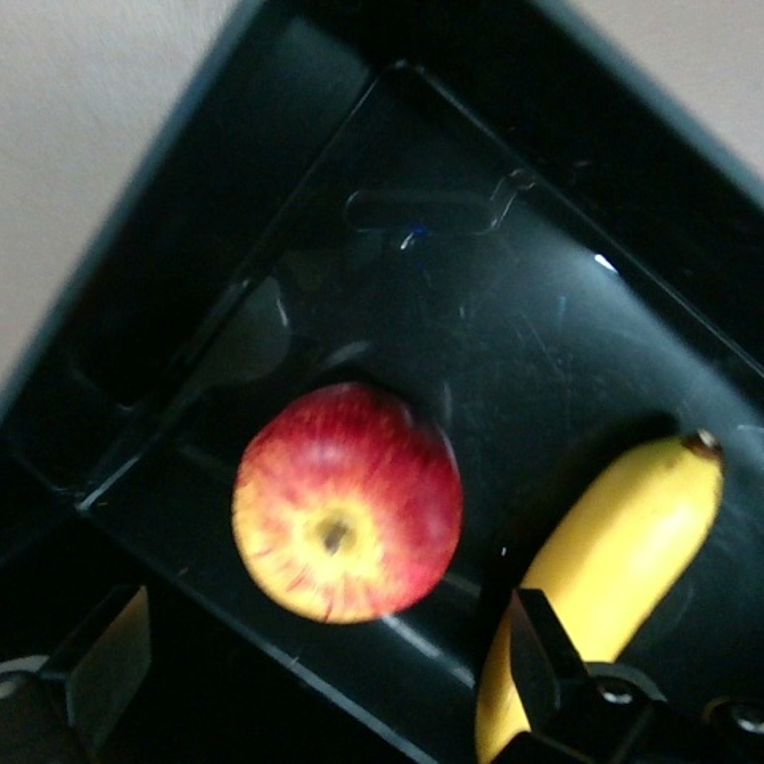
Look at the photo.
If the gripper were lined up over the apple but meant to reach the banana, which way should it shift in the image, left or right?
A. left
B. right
B. right
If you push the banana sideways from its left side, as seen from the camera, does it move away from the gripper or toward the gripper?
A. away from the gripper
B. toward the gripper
A. away from the gripper
